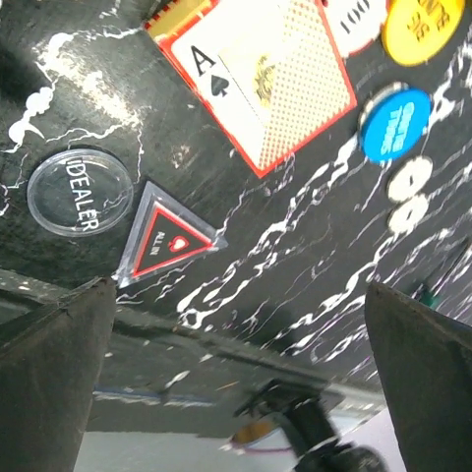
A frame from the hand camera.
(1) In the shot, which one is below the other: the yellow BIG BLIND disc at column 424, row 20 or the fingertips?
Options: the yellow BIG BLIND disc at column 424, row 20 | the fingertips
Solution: the fingertips
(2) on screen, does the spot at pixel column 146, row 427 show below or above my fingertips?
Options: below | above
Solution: below
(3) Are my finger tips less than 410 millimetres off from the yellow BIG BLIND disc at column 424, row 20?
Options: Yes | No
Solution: Yes
